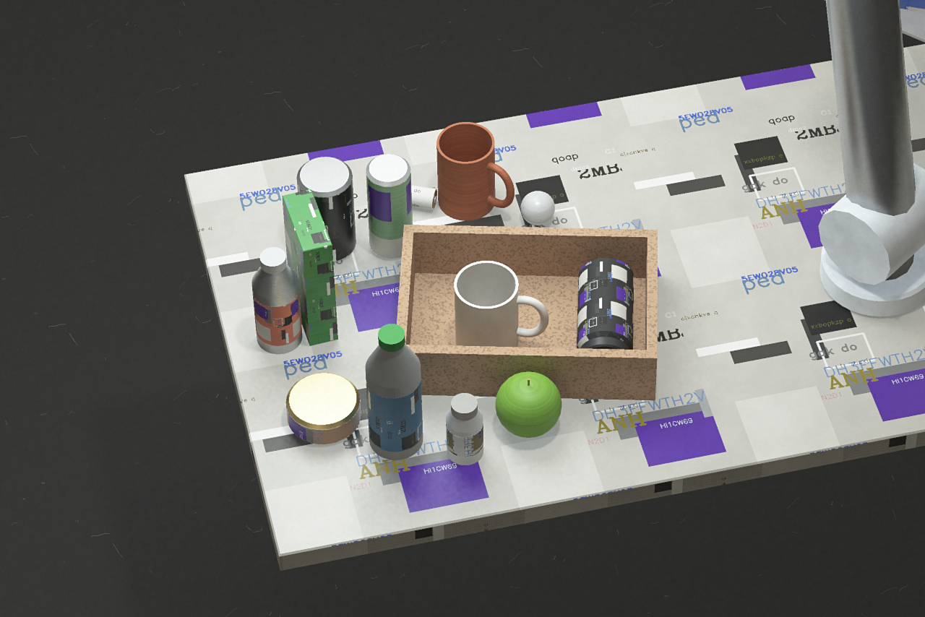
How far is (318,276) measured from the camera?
3843 mm

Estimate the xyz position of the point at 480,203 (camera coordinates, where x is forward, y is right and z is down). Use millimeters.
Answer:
(4042, 22, -127)

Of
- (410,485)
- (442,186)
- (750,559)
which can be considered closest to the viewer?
(410,485)

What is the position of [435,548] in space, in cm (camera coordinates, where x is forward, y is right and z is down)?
(450.5, -3.7, 32.3)

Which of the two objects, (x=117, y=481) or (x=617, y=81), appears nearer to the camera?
(x=117, y=481)

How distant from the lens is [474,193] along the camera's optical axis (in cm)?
402.4

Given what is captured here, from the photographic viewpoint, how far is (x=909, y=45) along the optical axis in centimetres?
513.8

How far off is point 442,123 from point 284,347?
1.19 meters

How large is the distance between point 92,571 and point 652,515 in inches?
29.93

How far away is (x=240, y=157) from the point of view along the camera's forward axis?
16.398 ft

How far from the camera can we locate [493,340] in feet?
12.71

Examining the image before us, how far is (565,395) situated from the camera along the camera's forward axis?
3.87 m

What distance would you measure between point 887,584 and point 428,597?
61.2 cm

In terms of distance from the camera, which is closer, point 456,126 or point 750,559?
point 456,126

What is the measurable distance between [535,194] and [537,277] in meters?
0.11

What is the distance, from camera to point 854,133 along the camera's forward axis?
3.79 m

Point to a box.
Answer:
[311,266]

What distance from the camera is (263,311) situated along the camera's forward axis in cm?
386.9

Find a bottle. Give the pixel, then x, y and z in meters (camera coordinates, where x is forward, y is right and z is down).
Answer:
(394, 396), at (3.727, -0.076, 0.098)
